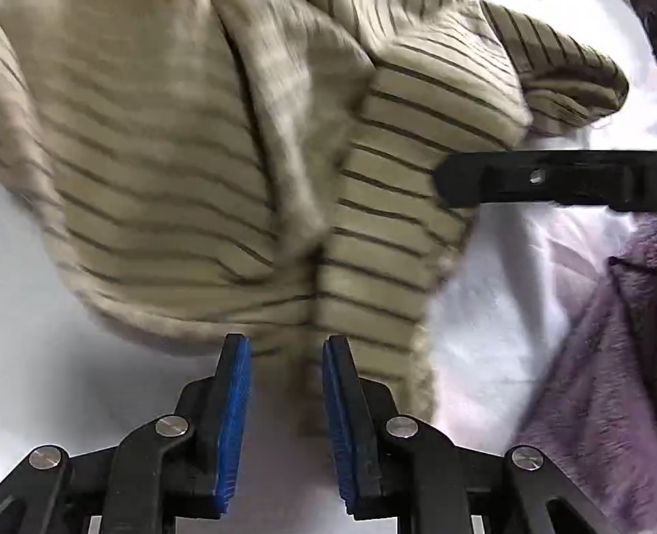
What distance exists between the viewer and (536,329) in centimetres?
21.3

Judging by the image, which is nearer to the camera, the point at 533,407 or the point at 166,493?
the point at 166,493

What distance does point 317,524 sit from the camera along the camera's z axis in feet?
0.573

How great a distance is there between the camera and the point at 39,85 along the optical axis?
0.460 ft

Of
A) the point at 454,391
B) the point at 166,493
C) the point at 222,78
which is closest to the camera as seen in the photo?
the point at 166,493

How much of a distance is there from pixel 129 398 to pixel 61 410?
0.119 feet

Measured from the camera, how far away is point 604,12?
0.958 ft

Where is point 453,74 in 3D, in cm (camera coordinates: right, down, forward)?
(4.9, -7.1, 14.2)

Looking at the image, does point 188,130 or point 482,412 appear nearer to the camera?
point 188,130

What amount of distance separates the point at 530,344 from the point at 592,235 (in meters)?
0.084

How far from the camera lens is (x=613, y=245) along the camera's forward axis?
230 mm

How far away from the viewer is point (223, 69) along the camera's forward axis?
0.141 metres

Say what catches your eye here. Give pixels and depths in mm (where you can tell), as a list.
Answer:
- striped shirt (216,131): 145 mm
- purple fleece sleeve (625,390)

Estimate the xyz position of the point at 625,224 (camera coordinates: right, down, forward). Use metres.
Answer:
(0.208, -0.025, 0.237)

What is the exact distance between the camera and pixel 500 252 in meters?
0.216

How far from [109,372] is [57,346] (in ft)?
0.095

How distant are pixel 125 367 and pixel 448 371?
15.4 cm

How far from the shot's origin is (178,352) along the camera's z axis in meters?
0.174
